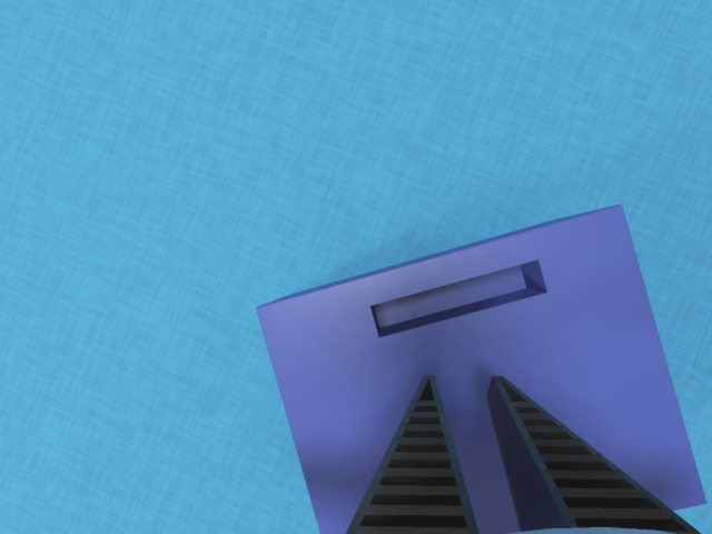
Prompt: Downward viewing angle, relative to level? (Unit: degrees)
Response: 85°

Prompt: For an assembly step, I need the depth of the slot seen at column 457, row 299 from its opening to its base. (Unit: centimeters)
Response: 2 centimeters

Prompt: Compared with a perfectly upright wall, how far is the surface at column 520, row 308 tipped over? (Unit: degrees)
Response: 90°

